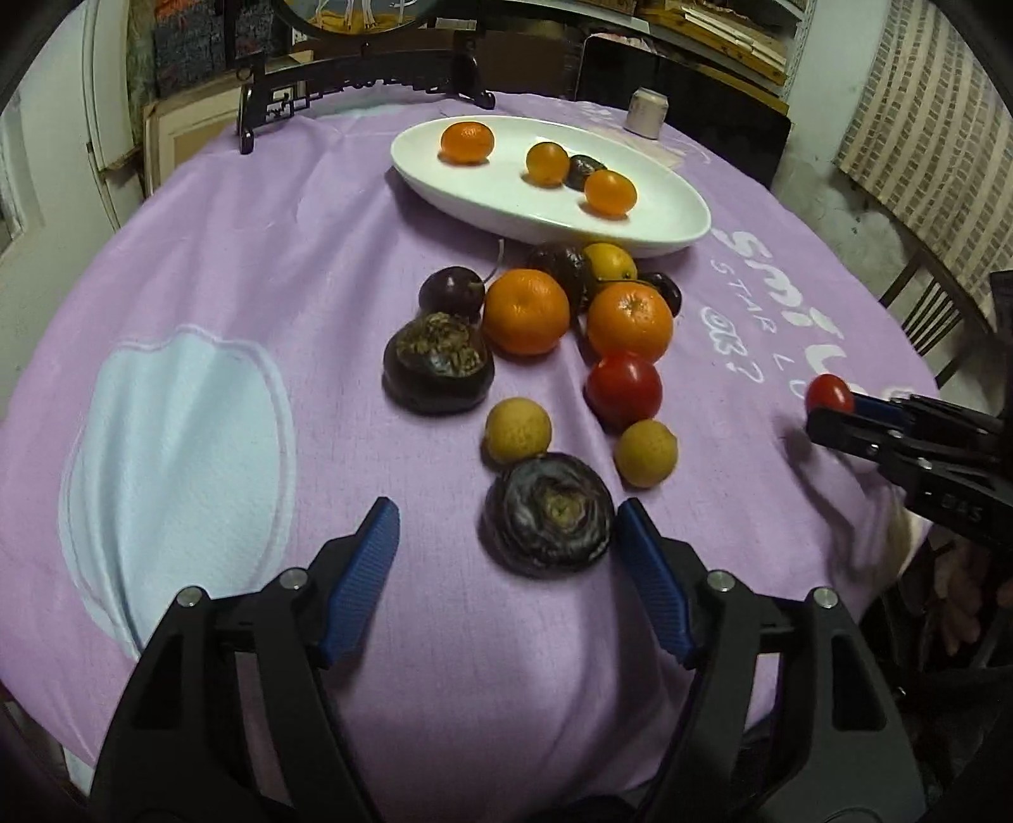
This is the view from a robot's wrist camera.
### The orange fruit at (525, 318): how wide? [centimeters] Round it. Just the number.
4

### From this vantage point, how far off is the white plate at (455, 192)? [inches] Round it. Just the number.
7

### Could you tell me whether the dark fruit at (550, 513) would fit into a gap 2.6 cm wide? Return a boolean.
False

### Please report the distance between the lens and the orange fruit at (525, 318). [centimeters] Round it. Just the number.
16

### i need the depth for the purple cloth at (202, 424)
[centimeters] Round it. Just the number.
12

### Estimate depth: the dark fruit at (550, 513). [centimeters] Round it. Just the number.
11

